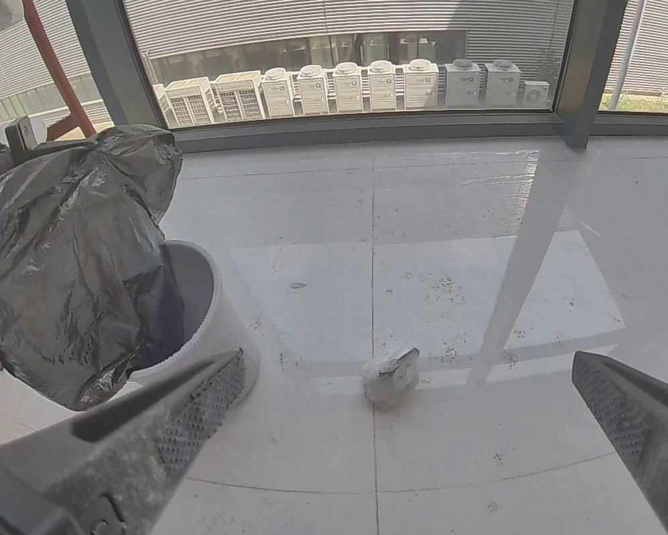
distance camera to point (593,346): 551 mm
point (307,363) observed depth: 665 mm
lens-to-point (317,507) distance: 512 mm
point (633,110) depth value: 880 mm
viewer distance to point (490,122): 958 mm
